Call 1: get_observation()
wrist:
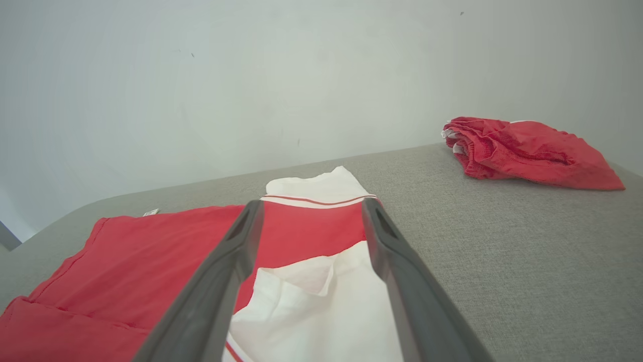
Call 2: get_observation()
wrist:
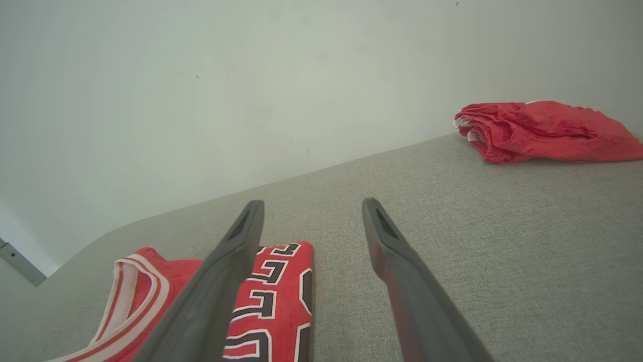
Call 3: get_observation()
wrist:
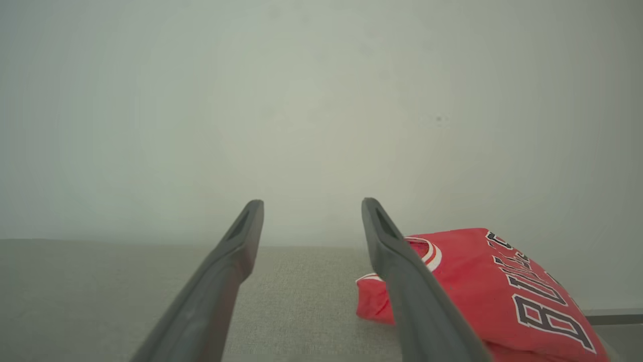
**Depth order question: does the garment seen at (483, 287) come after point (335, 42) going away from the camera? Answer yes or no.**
no

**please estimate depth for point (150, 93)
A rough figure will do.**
approx. 19 in

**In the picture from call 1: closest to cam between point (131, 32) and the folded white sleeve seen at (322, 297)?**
the folded white sleeve seen at (322, 297)

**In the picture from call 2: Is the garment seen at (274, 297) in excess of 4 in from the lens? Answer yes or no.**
yes

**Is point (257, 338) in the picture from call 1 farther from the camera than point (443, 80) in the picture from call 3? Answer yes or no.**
no

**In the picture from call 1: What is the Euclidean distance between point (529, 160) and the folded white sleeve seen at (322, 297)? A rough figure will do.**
approx. 11 in

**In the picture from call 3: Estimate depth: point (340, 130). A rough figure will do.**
approx. 20 in

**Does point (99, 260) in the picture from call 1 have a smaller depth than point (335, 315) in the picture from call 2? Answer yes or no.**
no

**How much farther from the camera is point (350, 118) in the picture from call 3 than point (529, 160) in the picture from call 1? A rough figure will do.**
9 in

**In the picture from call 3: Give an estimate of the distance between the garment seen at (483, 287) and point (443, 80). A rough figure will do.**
approx. 16 in

